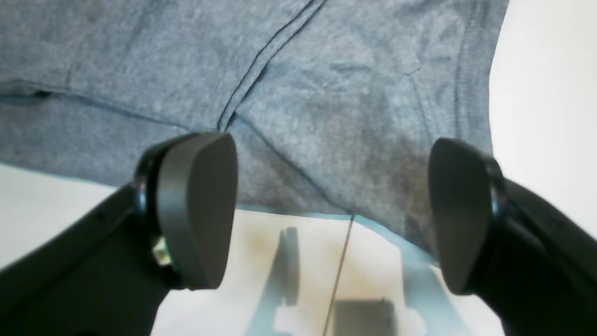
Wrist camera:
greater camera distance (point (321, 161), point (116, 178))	point (116, 178)
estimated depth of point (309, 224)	0.224 m
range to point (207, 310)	0.236 m
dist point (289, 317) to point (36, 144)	0.209 m
